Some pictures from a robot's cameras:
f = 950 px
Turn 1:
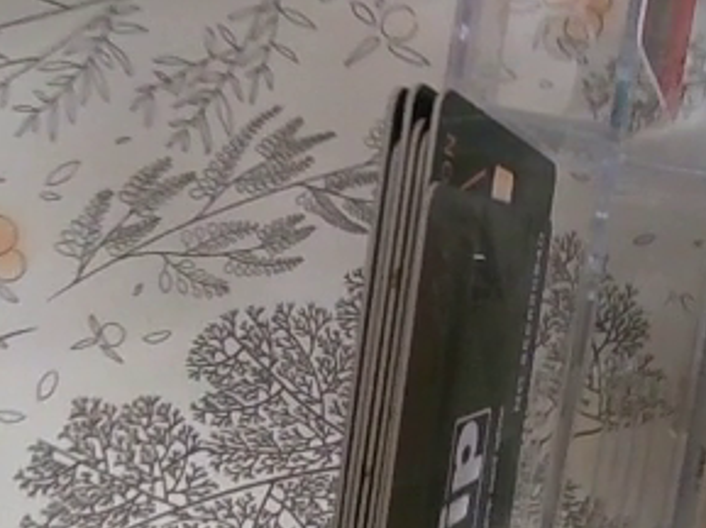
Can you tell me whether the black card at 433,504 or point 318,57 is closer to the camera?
The black card at 433,504.
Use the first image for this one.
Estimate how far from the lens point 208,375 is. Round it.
About 22 centimeters.
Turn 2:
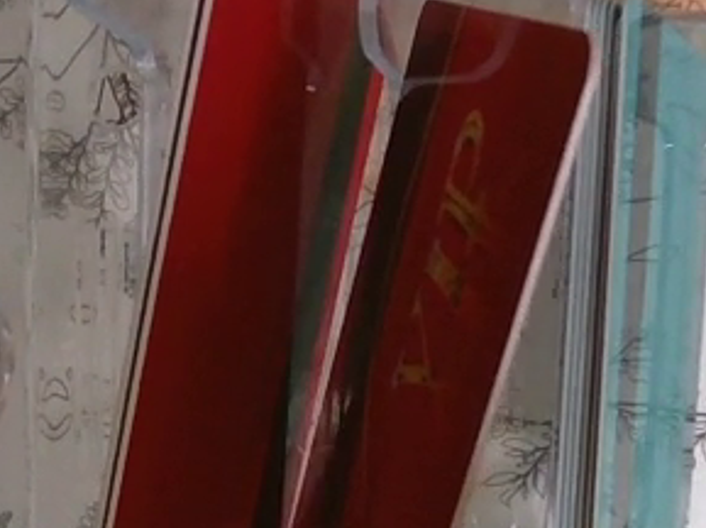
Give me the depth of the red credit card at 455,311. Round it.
About 7 centimeters.
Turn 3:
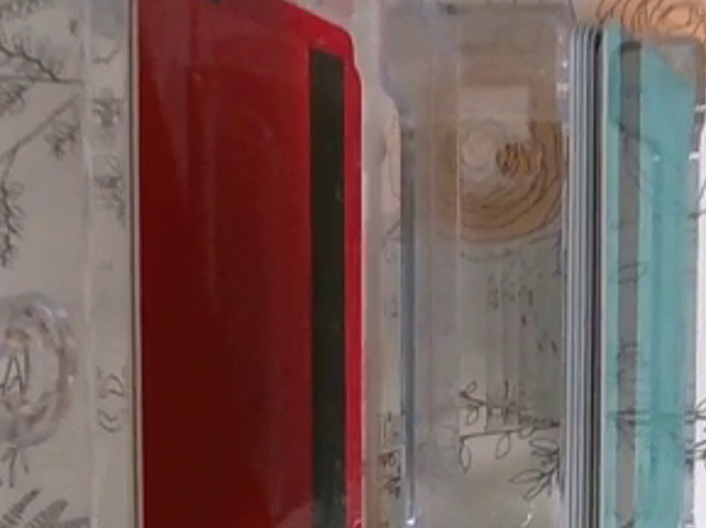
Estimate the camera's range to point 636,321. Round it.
About 14 centimeters.
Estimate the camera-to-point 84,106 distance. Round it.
About 20 centimeters.
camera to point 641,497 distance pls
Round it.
About 14 centimeters.
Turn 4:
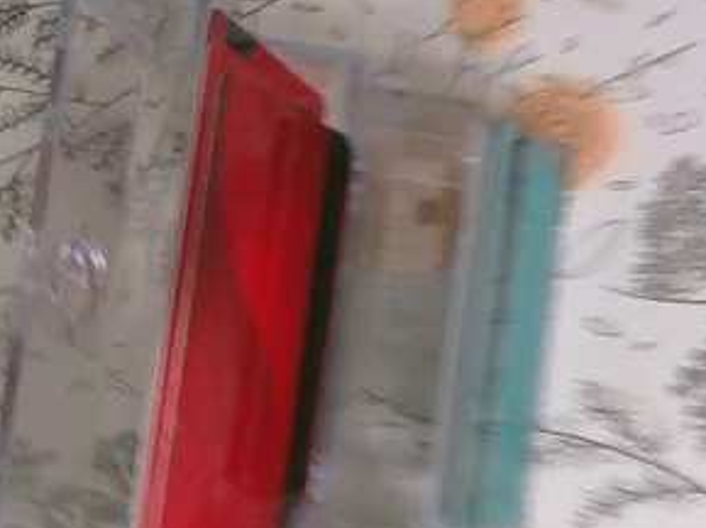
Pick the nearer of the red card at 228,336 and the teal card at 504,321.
The red card.
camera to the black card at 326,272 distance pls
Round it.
About 19 centimeters.
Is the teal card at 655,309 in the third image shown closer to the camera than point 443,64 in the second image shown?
No.
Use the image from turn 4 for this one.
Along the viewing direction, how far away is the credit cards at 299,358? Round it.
About 18 centimeters.
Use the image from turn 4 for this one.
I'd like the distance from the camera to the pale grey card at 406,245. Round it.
About 23 centimeters.
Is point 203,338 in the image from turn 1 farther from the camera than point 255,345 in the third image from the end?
Yes.
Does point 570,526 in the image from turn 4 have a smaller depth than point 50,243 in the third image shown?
No.
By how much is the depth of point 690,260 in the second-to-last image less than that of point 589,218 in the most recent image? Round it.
7 centimeters.
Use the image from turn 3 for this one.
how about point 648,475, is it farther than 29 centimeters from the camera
No.
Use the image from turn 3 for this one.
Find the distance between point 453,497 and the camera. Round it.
About 19 centimeters.
